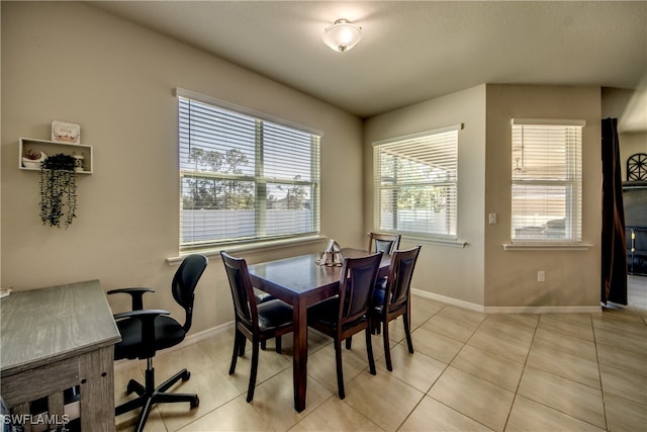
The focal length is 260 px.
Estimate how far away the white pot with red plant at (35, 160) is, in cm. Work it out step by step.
Endpoints: (22, 157), (47, 157)
Real span: about 16.3 cm
Span in pixels = 47 - 22 = 25 px
Depth = focal length * real span / span in pixels = 260 * 16.3 / 25 = 169.5 cm
